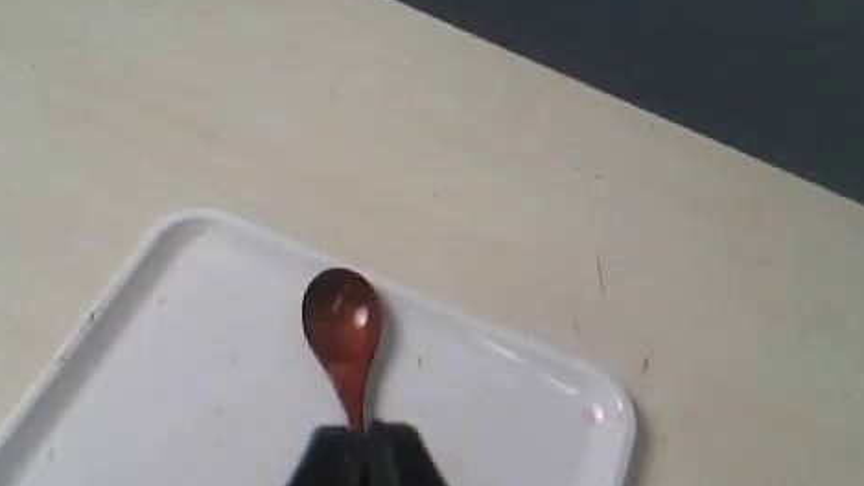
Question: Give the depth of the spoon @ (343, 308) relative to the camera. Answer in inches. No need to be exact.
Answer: 18 inches.

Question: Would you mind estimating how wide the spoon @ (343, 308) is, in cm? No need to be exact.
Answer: The spoon @ (343, 308): about 3 centimeters.

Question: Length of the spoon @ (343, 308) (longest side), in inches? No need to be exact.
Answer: Roughly 3 inches at its longest.

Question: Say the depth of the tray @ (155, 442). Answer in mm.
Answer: I'd estimate 411 millimeters.

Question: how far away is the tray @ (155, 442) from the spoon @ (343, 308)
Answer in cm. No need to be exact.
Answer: That's roughly 11 centimeters.

